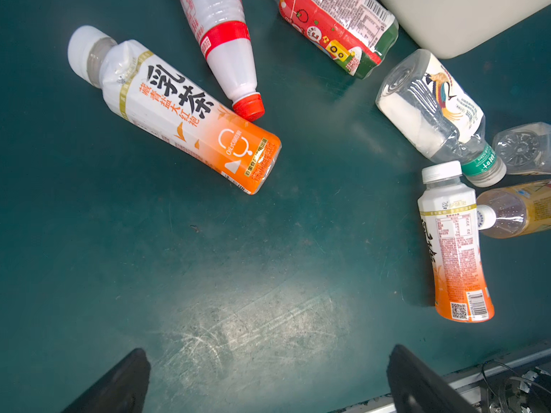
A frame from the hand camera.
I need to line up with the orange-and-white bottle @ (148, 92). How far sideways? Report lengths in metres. 0.094 m to the left
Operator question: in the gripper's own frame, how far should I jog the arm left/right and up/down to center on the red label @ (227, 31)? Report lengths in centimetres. 3.3 cm to the left and 12.7 cm up
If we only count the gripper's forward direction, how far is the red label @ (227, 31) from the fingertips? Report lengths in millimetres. ~200 mm
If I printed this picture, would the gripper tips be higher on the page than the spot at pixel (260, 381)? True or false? True
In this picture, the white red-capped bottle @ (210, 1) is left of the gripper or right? Left
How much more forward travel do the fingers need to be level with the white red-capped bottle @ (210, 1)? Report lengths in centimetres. ~20.1 cm
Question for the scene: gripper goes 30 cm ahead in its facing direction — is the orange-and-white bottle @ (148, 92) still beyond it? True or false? False
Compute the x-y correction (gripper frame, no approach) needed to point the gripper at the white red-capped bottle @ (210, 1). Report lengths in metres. 0.046 m to the left and 0.147 m up
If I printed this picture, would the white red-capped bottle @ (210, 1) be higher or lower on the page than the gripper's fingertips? Higher
